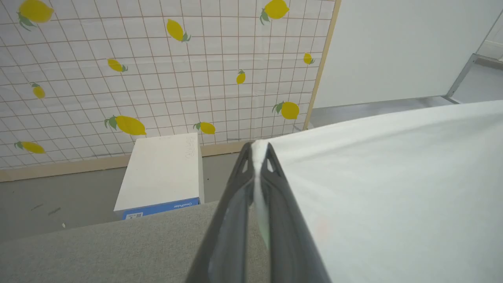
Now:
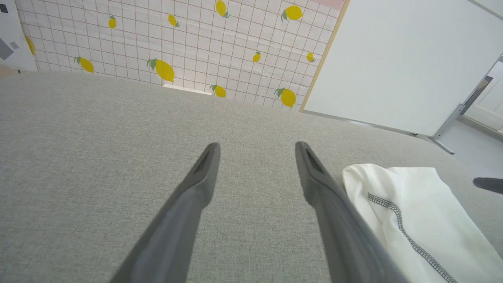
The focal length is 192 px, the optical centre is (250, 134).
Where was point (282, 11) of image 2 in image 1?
[260, 11]
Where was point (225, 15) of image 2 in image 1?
[184, 37]
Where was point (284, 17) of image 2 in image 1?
[265, 18]
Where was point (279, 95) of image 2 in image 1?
[278, 111]
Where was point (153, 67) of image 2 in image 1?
[115, 126]
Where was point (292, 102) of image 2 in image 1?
[295, 113]
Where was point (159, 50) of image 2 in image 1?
[113, 105]
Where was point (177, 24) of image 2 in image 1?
[124, 68]
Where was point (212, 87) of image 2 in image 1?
[196, 126]
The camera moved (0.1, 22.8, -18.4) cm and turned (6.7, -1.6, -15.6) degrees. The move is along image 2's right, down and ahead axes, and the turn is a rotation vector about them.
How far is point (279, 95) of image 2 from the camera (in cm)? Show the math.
Match in image 1: (278, 111)
Lens distortion: small
With the camera's turn undone = (278, 111) rotated by (-6.7, 1.6, 15.6) degrees = (285, 142)
Disparity in y = 142 − 95 = 47 px
Pixels from centre = 142 − 134 = 8 px
Depth = (focal length × move down − pixels from centre × move ahead) ÷ disparity = (192 × 22.8 − 8 × (-18.4)) ÷ 47 = (4377.6 − (-147.2)) ÷ 47 = 4524.8 ÷ 47 = 96.3 cm
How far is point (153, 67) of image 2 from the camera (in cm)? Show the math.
Match in image 1: (115, 126)
Lens distortion: small
With the camera's turn undone = (115, 126) rotated by (-6.7, 1.6, 15.6) degrees = (128, 114)
Disparity in y = 114 − 67 = 47 px
Pixels from centre = 114 − 134 = -20 px
Depth = (focal length × move down − pixels from centre × move ahead) ÷ disparity = (192 × 22.8 − (-20) × (-18.4)) ÷ 47 = (4377.6 − 368) ÷ 47 = 4009.6 ÷ 47 = 85.3 cm
